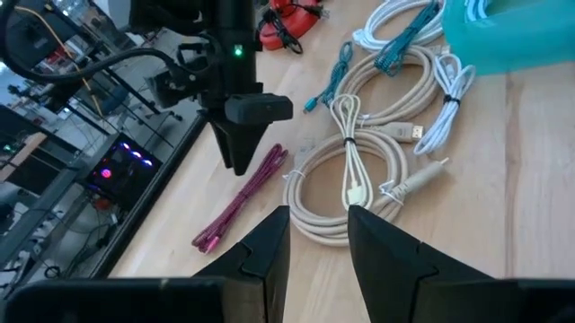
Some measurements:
On the wrist camera, does the arm need to shift up or down to be pointed dead at the teal bin at (522, 39)?
A) down
B) up
B

How much do the fingers need to go left or right to get in line with the teal bin at (522, 39)?
A) 0.191 m to the left
B) 0.191 m to the right
B

Quick check: fingertips to the teal bin at (522, 39), along the approach axis, how far?
A) 0.177 m
B) 0.097 m
A

